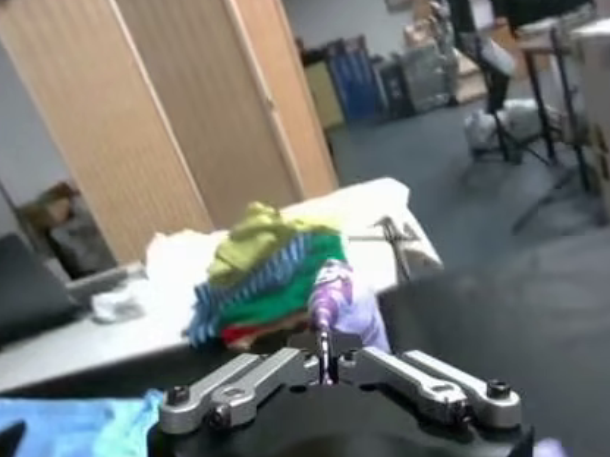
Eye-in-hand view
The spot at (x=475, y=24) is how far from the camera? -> Close to 277.2 cm.
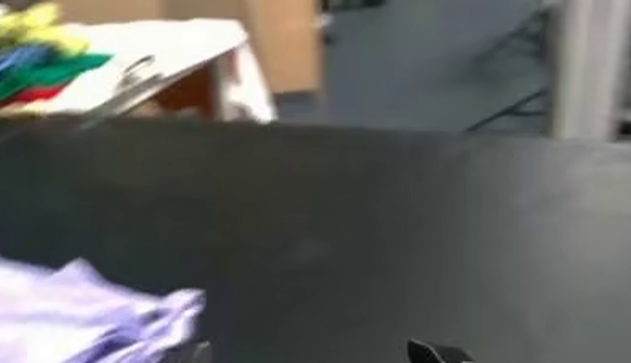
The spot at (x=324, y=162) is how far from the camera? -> Close to 59.6 cm.
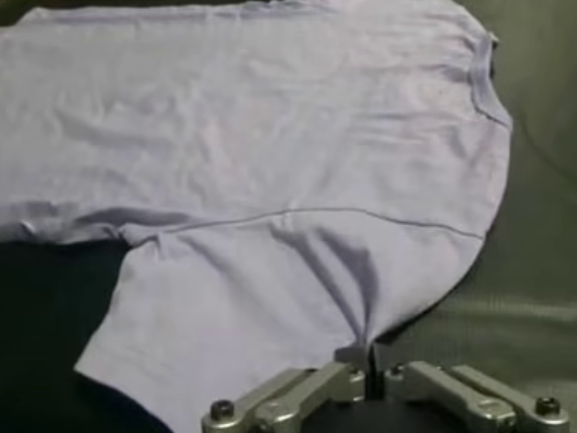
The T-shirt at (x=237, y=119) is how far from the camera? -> Close to 41.0 cm.
